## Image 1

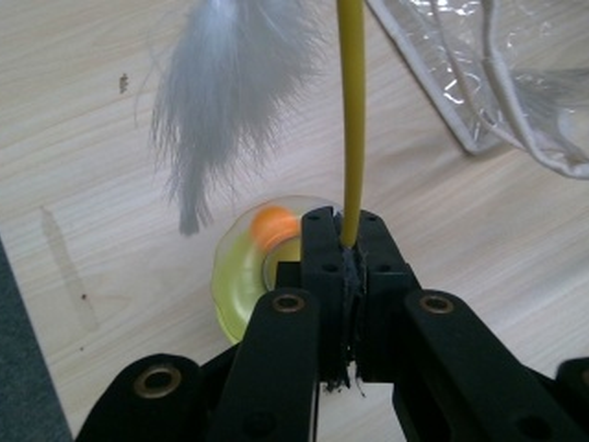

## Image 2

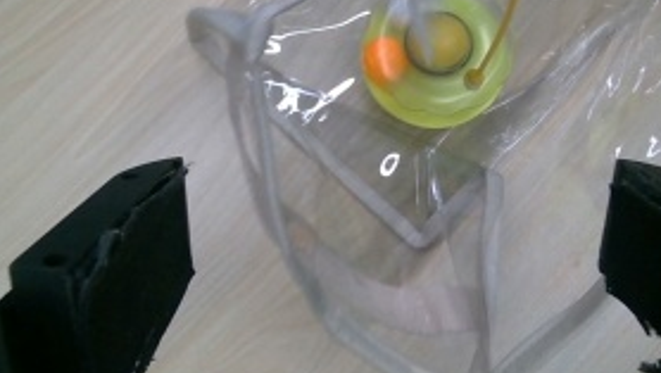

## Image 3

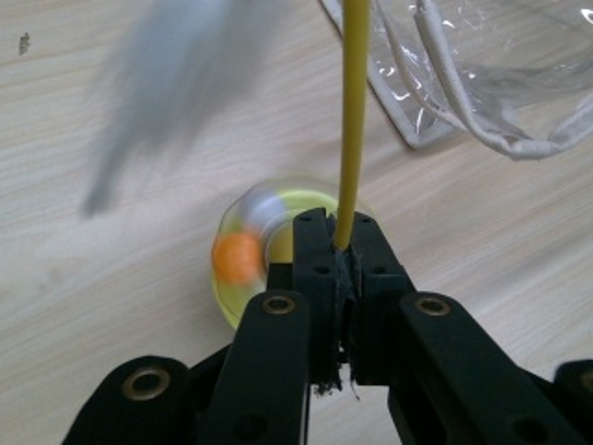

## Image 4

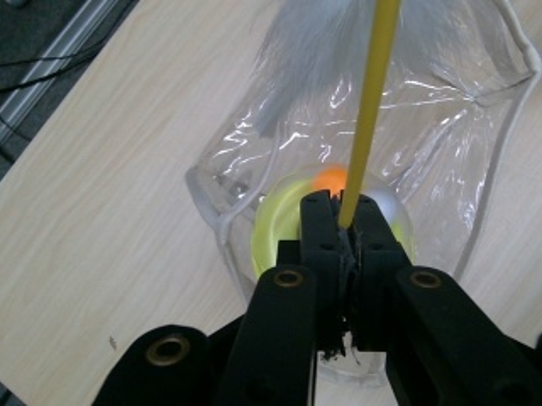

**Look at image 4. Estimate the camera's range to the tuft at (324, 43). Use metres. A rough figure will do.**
0.40

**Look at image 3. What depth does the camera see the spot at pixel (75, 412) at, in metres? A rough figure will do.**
0.21

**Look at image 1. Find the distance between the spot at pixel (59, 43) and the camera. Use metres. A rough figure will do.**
0.30

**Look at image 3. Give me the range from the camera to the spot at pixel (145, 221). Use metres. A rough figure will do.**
0.24

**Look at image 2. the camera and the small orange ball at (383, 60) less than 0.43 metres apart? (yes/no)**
Yes

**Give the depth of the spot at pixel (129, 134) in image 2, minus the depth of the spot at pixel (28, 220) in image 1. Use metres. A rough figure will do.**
0.08

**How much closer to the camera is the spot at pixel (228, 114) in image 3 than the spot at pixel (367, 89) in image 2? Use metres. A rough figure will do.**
0.07

